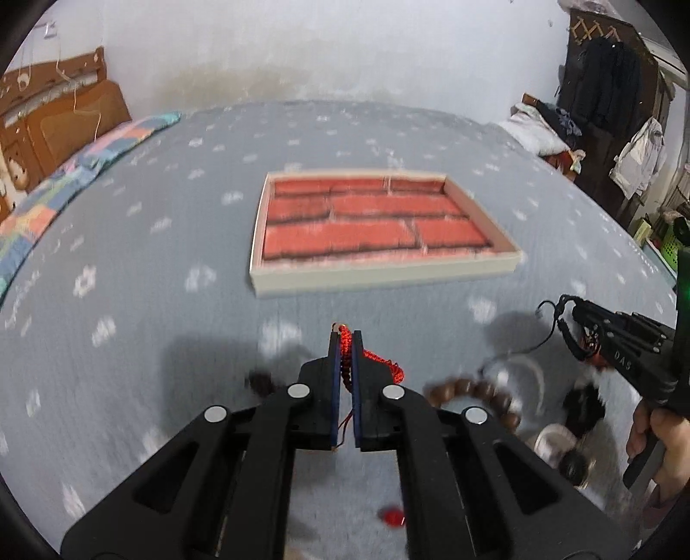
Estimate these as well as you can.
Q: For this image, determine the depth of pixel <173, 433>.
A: 14.7 cm.
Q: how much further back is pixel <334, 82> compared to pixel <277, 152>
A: 58.6 cm.
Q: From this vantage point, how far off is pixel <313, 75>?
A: 111.2 cm.
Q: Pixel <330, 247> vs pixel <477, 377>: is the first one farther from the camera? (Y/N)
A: Y.
